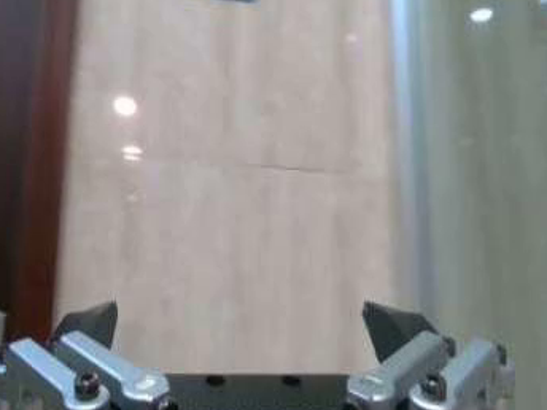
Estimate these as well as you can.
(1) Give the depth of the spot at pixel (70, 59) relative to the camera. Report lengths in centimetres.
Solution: about 76 centimetres
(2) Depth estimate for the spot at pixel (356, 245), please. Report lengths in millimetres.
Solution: about 860 millimetres
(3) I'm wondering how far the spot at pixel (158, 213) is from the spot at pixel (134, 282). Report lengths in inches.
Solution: about 3 inches
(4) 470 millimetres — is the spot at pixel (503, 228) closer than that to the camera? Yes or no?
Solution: no
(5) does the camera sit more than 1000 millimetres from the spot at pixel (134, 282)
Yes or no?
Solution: no
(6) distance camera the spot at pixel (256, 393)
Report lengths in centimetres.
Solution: about 15 centimetres
